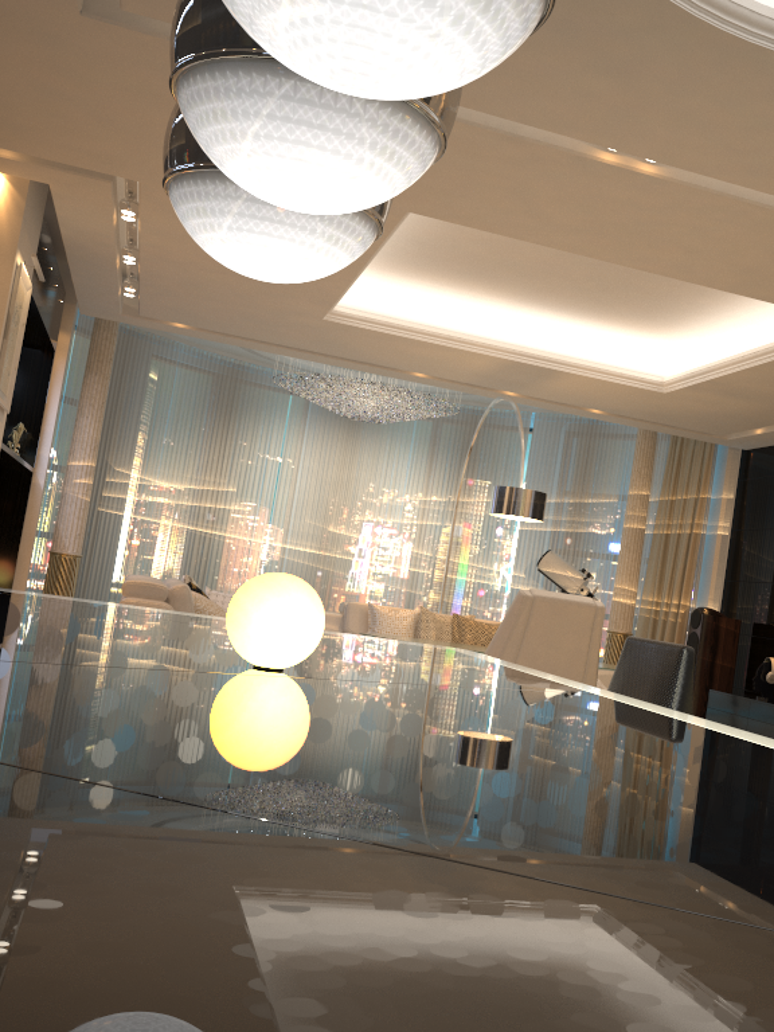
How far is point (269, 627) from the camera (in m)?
1.482
